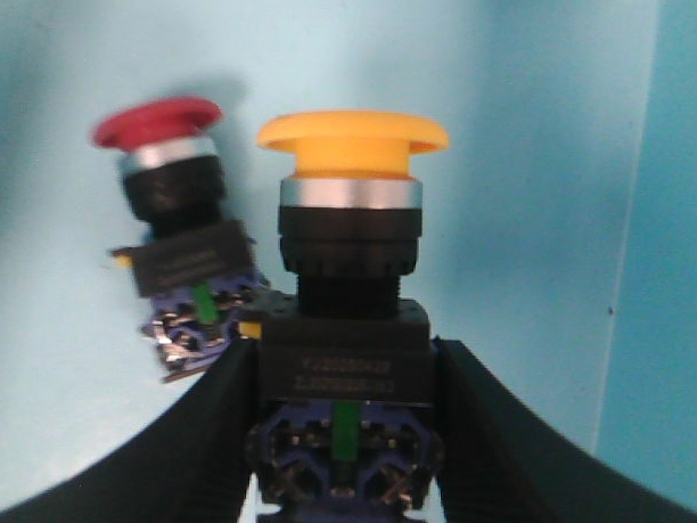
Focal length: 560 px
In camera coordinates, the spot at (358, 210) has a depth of 97 millimeters.
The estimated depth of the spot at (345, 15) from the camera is 216 millimeters.
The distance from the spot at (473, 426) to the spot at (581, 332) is 159 millimeters.
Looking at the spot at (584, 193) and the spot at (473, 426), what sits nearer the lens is the spot at (473, 426).
